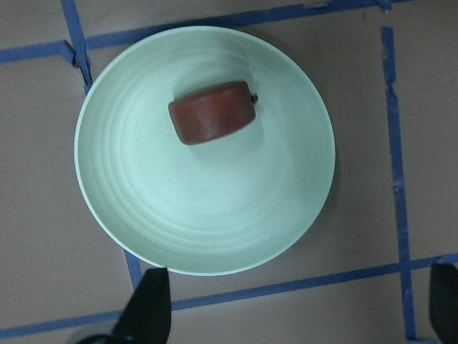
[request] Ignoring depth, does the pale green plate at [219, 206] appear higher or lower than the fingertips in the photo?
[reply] higher
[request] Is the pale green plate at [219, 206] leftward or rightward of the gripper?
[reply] left
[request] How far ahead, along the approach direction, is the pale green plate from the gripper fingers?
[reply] 19.9 cm
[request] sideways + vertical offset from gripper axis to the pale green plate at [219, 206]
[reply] left by 5.0 cm / down by 3.3 cm
